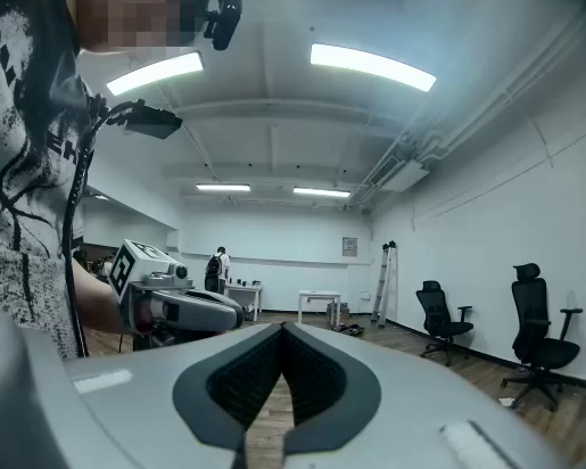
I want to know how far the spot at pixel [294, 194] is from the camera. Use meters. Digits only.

4.58

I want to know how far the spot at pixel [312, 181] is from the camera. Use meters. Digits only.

3.92

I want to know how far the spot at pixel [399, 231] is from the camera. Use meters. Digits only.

3.58

